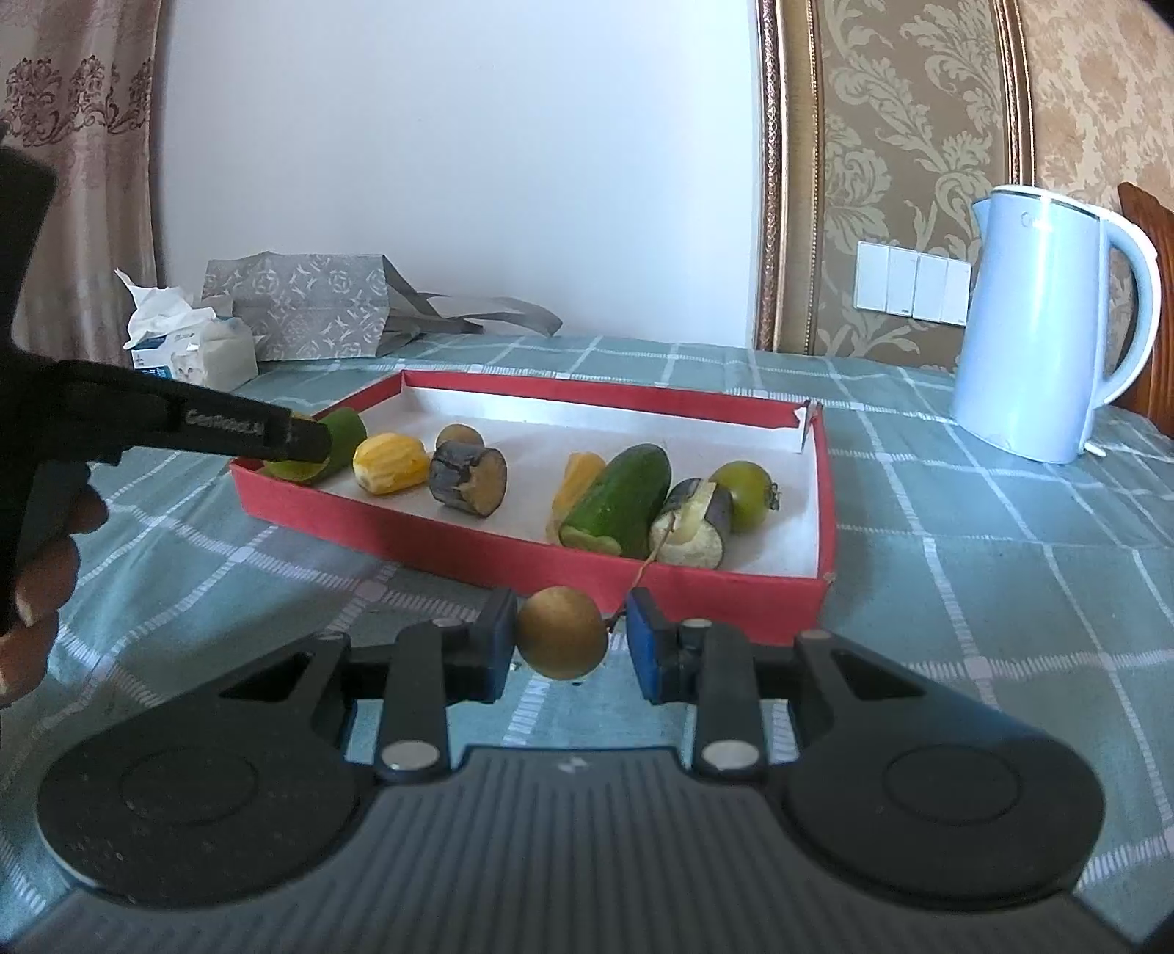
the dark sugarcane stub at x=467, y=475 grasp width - 4.1 centimeters.
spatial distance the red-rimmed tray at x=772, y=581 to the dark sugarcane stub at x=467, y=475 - 15.4 centimeters.
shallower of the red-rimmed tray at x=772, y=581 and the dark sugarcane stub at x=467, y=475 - The red-rimmed tray.
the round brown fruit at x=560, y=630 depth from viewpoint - 12.6 centimeters.
